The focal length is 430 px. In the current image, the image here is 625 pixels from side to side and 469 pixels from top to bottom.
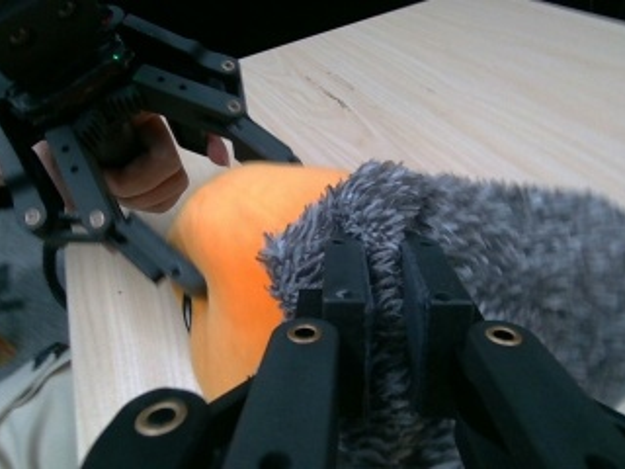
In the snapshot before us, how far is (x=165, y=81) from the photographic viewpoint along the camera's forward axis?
183 mm

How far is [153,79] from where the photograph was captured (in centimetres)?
18.3

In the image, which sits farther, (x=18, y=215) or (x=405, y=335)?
(x=18, y=215)

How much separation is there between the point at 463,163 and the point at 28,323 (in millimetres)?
1304

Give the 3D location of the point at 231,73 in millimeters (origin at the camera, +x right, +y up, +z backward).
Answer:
(-35, 71, -188)

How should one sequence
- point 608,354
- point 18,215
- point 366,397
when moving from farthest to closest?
point 18,215, point 608,354, point 366,397

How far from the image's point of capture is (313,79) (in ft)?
1.53

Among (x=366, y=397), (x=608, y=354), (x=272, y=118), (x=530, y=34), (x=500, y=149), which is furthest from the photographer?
(x=530, y=34)

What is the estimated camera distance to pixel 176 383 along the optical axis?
223 mm

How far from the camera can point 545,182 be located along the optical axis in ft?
0.94

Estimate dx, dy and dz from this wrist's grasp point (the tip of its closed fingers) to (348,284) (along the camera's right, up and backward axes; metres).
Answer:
(-0.008, -0.003, 0.033)

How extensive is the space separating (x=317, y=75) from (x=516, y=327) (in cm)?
44.8

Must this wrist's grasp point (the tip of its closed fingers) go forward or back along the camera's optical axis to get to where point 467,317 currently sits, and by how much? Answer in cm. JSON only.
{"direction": "back", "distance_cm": 4.2}

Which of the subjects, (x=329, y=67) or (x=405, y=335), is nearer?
(x=405, y=335)

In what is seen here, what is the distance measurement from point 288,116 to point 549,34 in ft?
1.04

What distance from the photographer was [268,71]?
49.8 cm

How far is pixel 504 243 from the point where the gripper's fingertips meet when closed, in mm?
35

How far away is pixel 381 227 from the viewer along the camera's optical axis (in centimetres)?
10.1

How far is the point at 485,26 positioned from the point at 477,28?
1.0cm

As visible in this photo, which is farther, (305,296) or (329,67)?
(329,67)

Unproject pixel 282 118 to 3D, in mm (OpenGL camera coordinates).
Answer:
(-28, 112, -410)

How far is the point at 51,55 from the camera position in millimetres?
178

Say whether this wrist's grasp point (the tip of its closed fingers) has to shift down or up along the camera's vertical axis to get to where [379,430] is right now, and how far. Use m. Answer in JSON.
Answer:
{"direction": "down", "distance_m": 0.032}

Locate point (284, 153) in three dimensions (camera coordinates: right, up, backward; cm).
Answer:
(-1.1, 3.2, -17.0)

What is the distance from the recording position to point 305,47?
536 millimetres

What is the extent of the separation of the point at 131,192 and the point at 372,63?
34.4cm

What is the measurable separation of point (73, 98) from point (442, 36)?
44.9cm
